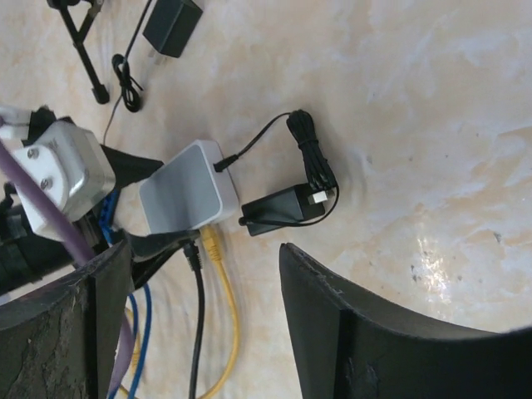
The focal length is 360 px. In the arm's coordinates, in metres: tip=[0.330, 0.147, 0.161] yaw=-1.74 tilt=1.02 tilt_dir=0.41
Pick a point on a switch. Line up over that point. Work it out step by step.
Switch: at (188, 195)
Going straight down, the gripper lands at: (340, 219)
Gap right in the image ≈ -0.130 m
Gap up in the image ≈ 0.012 m
Image right, in the arm's axes = (cos(yaw), sin(yaw)) = (cos(-1.74), sin(-1.74)) = (-0.168, -0.986)
Image up, in the arm's axes = (-sin(yaw), cos(yaw)) = (0.986, -0.168)
Move = gap right × image right + gap up × image up = -0.130 × (-0.168, -0.986) + 0.012 × (0.986, -0.168) = (0.034, 0.126) m
Target = tip + move = (0.330, 0.147) + (0.034, 0.126) = (0.364, 0.273) m
Distance to move = √(0.034² + 0.126²) = 0.131 m
Lined up before the move (within 0.02 m)? 0.131 ≥ 0.02, so no
